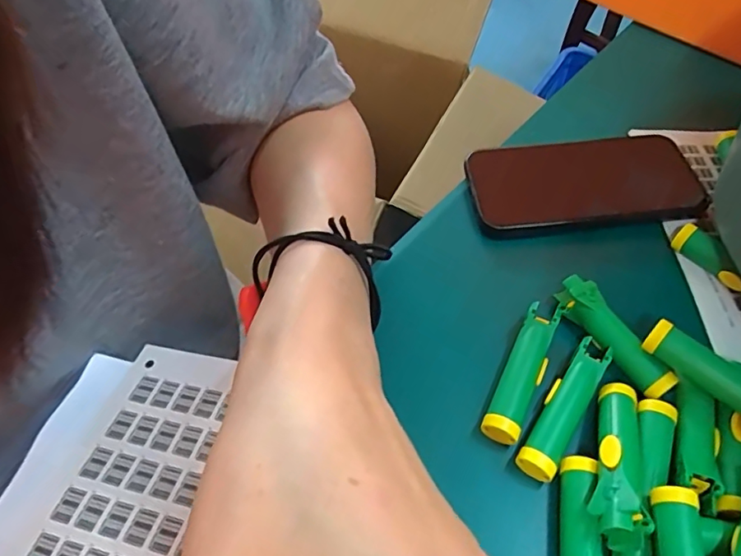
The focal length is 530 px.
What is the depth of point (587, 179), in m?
0.372
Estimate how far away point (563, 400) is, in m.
0.268
